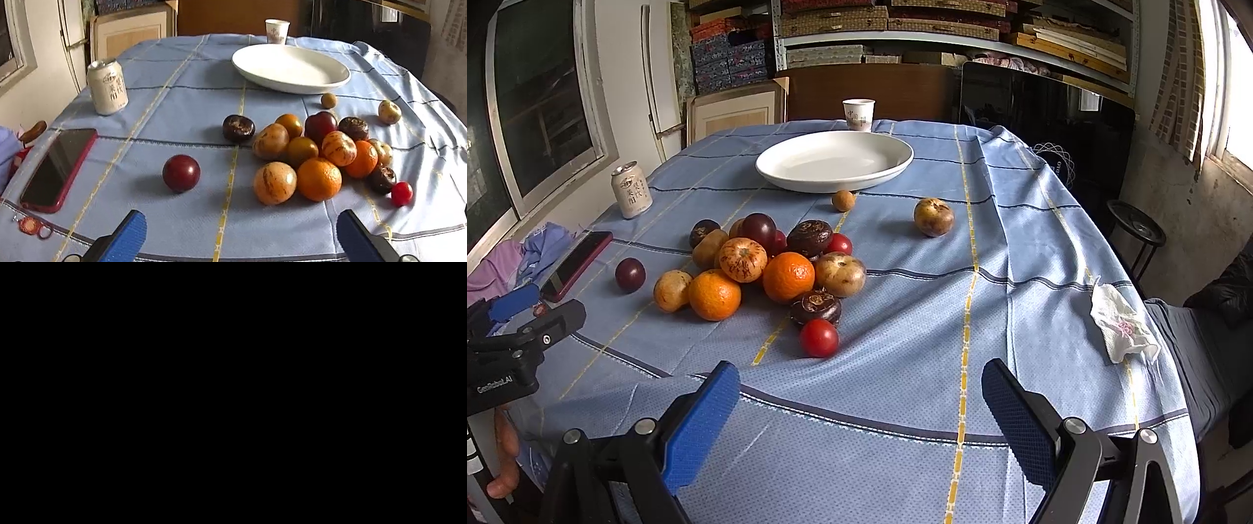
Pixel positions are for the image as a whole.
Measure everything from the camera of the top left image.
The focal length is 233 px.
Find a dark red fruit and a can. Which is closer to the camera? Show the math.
Dark red fruit: at (180, 173), depth ≈ 22.8 cm
Can: at (107, 87), depth ≈ 33.0 cm
Compare the depths: 22.8 < 33.0
Closer: dark red fruit
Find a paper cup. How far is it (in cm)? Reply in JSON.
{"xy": [277, 31], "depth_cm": 61.7}
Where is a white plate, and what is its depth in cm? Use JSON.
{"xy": [291, 69], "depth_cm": 51.0}
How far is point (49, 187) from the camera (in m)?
0.22
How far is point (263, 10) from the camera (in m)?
1.29
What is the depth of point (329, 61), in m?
0.51
